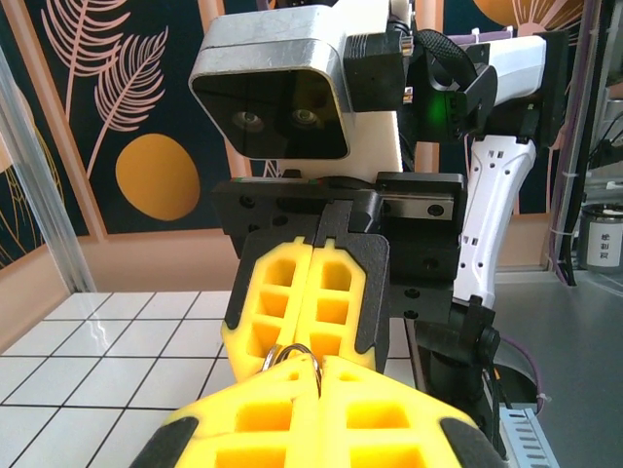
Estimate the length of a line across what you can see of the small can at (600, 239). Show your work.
Actual span: about 12.0 cm
Endpoints: (600, 204), (600, 272)
Span in the image = 272 - 204 = 68 px
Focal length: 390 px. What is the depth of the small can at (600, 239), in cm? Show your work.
Distance = focal length * actual span / span in the image = 390 * 12.0 / 68 = 68.8 cm
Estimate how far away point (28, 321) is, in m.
0.763
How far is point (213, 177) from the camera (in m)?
0.764
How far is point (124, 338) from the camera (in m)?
0.674
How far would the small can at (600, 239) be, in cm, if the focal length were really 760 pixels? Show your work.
Distance = focal length * actual span / span in the image = 760 * 12.0 / 68 = 134.1 cm
